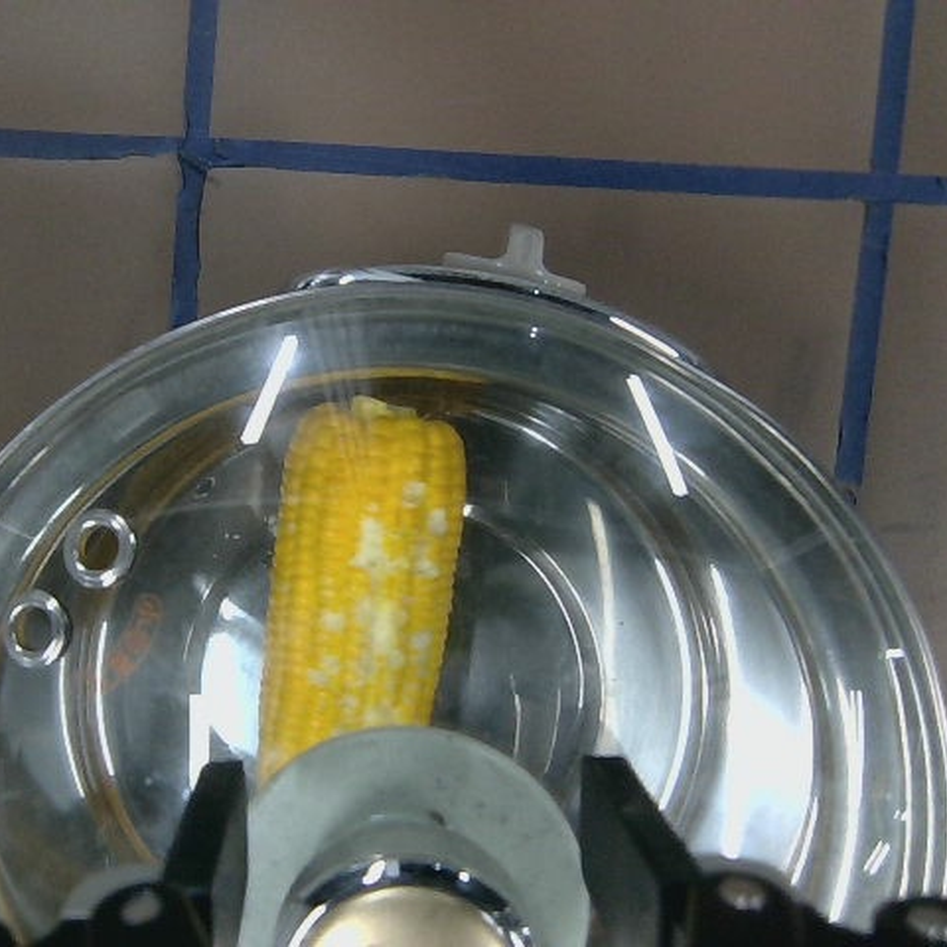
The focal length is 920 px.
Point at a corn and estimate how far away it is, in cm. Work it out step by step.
Position in the image: (375, 472)
Edge pixels: (272, 584), (450, 606)
Size in the image = sqrt((450 - 272)^2 + (606 - 584)^2) = 179 px
True size: about 4.9 cm
Depth = focal length * true size / size in the image = 920 * 4.9 / 179 = 25.2 cm
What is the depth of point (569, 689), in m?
0.301
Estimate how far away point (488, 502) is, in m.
0.291
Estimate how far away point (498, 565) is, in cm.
30.2
